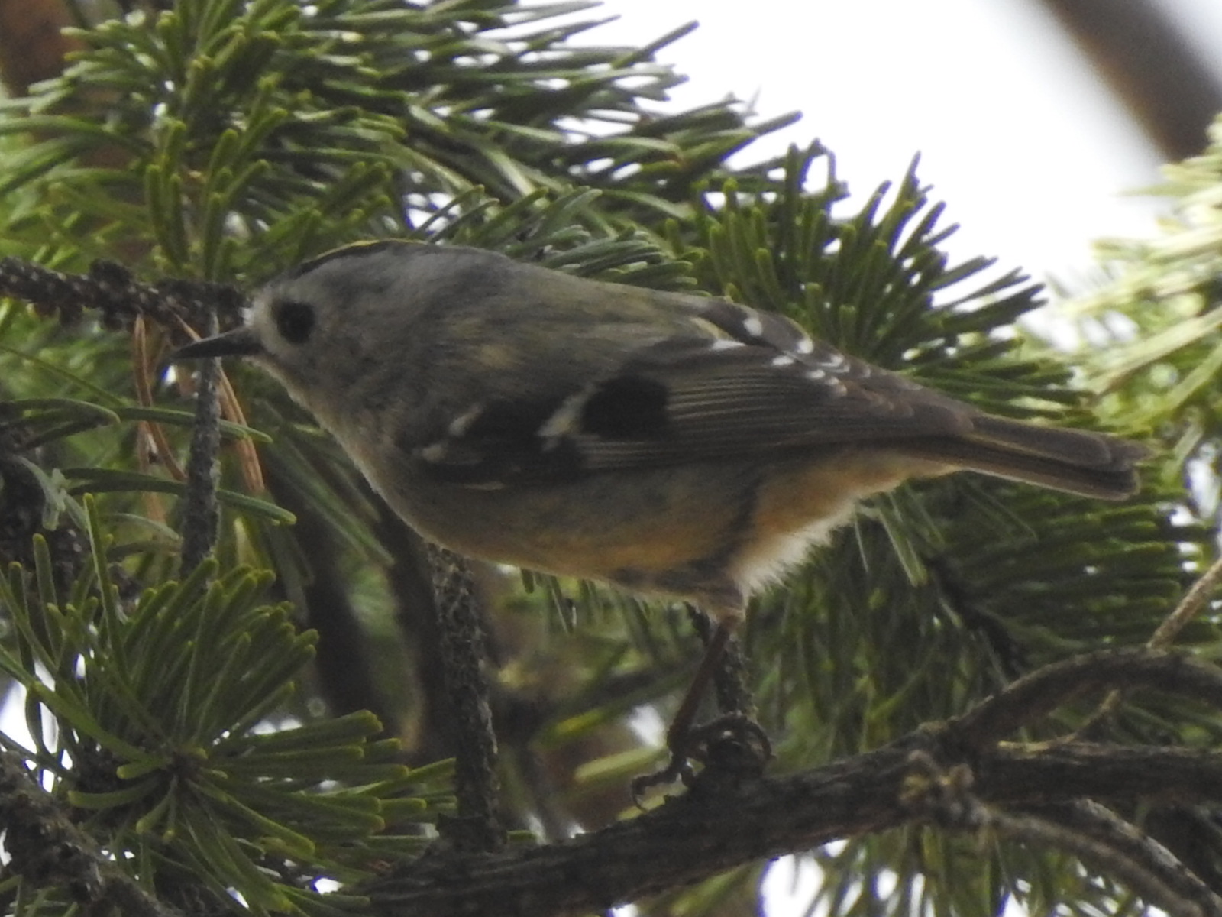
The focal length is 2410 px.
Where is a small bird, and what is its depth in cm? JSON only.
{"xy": [615, 425], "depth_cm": 23.1}
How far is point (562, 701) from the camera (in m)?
0.253
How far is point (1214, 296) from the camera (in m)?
0.232
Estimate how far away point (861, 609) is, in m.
0.213
